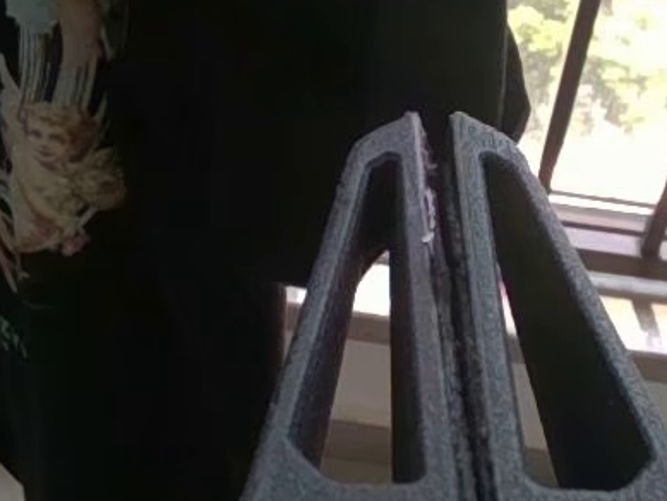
estimated depth of the spot at pixel 606,155:
46 inches
the spot at pixel 590,223 camera range:
47 inches
the spot at pixel 570,114 camera distance:
42 inches
point-to-point distance the spot at pixel 570,114–the spot at pixel 606,155:
4 inches
